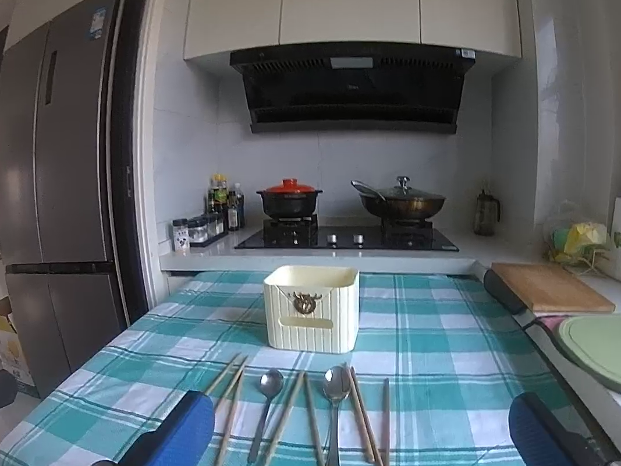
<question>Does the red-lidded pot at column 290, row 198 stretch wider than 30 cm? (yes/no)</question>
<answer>No.</answer>
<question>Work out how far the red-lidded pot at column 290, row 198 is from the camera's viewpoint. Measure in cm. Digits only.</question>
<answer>125.3</answer>
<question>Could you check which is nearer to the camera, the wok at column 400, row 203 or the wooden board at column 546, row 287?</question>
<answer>wooden board</answer>
